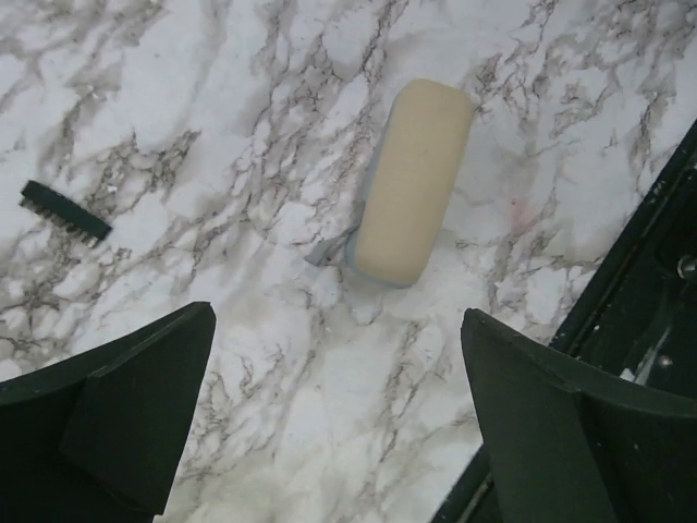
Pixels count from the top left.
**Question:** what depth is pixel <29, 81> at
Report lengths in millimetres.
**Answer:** I'd say 372 mm.

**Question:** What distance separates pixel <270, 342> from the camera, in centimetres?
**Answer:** I'd estimate 37.1 cm.

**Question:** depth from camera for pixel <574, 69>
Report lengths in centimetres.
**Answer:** 44.1 cm, roughly.

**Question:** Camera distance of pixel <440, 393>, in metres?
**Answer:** That's 0.385 m.

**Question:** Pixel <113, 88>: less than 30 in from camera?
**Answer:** Yes

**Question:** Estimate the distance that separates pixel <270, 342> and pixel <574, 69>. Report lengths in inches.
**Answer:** It's about 16.3 in.

